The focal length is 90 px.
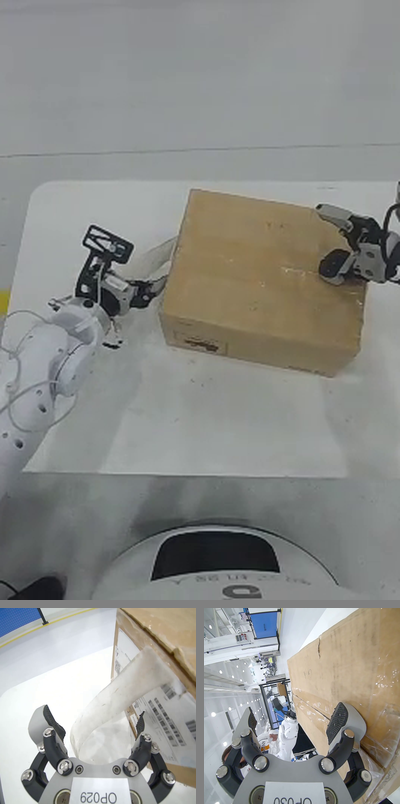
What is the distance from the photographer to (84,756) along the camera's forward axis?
7.22 inches

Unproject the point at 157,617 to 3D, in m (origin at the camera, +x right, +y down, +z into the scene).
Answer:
(0.072, -0.107, 0.099)

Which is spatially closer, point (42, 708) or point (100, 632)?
point (42, 708)

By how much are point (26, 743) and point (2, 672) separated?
191.6cm

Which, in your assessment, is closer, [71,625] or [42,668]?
[42,668]

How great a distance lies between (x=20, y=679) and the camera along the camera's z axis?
1.24 m

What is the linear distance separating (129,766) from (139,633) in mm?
135

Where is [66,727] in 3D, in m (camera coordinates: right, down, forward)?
(-0.078, 0.052, 0.215)

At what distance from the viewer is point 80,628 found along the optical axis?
1622 millimetres

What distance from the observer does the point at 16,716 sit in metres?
0.24

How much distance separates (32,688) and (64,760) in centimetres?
30.0

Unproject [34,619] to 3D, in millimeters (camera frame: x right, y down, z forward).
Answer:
(-1389, -1898, 1781)

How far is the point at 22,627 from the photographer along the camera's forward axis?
1.80 m

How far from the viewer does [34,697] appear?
0.855 feet

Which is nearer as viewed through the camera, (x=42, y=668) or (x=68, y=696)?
(x=68, y=696)

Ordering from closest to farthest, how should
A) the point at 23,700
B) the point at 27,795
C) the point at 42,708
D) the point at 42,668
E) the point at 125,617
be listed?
the point at 42,708, the point at 125,617, the point at 27,795, the point at 23,700, the point at 42,668

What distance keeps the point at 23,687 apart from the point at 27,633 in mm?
2505

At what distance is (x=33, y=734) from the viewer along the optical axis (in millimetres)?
72

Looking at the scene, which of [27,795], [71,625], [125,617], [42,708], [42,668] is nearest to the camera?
[42,708]

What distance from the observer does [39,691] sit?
0.882 ft

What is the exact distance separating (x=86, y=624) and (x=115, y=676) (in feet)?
6.89

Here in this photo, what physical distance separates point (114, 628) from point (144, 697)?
1.98m

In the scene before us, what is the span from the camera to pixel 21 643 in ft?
5.45
